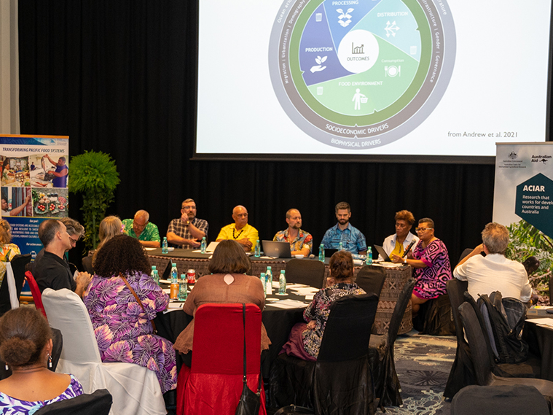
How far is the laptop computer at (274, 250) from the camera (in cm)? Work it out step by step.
Opposite edges: (262, 248), (291, 250)
True span ≈ 32.0 cm
Span in the image = √((291 - 262)² + (250 - 248)²) = 29 px
Focal length ≈ 680 px
Distance from the camera = focal length · true span / span in the image = 680 · 32.0 / 29 = 750.3 cm
